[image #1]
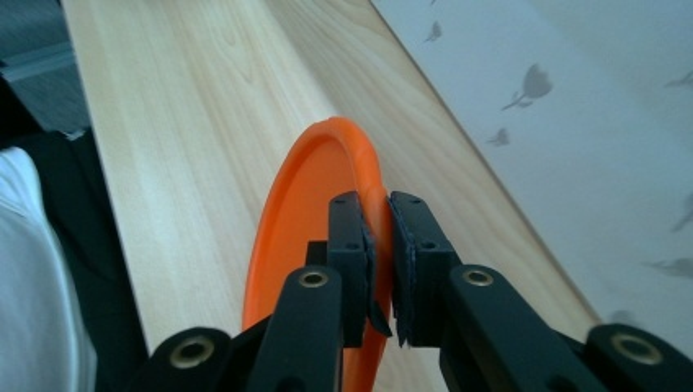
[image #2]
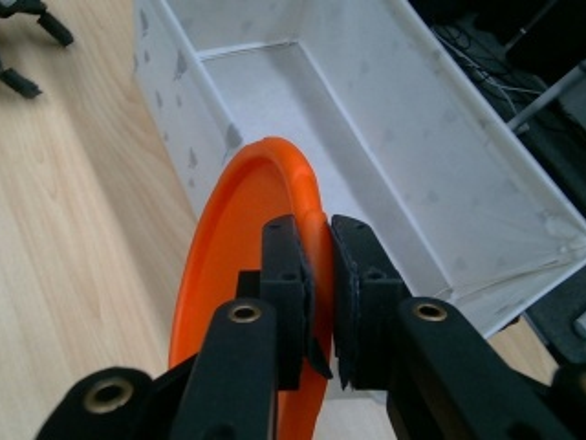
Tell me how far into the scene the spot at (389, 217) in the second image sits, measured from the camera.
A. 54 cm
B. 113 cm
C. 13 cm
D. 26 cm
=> A
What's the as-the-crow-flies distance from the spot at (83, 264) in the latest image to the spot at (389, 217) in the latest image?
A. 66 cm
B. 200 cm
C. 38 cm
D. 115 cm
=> C
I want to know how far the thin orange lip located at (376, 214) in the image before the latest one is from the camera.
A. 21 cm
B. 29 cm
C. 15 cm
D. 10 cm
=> D
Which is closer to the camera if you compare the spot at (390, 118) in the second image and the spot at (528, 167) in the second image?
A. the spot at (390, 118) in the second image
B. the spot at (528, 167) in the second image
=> B
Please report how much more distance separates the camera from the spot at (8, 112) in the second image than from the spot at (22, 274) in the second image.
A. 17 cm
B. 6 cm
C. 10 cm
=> B
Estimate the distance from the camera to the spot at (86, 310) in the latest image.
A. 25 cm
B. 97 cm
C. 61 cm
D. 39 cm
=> D
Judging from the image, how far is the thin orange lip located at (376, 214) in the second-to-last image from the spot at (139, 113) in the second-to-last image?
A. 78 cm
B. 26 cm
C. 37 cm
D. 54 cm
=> B
